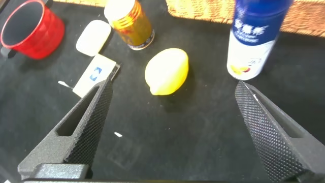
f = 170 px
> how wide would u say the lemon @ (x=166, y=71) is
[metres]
Roughly 0.073 metres
